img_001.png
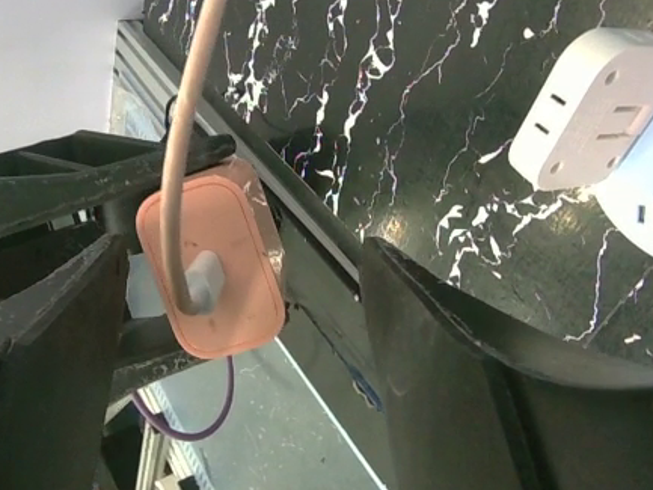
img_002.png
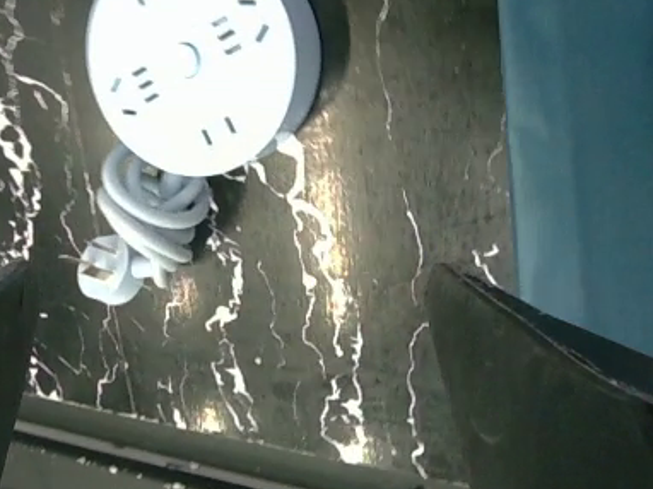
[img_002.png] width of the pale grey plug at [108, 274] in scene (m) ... 0.035
